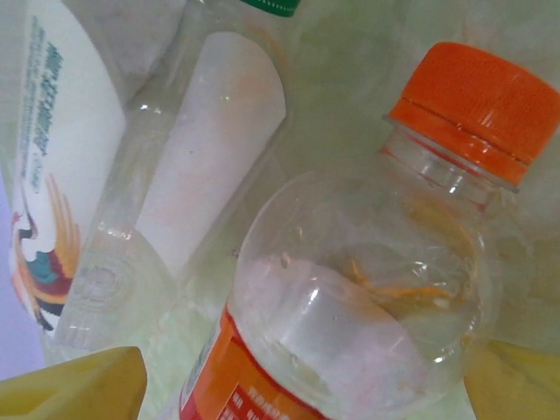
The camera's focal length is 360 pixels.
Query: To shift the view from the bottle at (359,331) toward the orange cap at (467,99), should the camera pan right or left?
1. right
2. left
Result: 1
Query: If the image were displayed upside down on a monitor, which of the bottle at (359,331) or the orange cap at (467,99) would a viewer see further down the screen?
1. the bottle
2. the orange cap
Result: 2
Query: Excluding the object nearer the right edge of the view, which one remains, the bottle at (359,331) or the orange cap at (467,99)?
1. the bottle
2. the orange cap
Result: 1
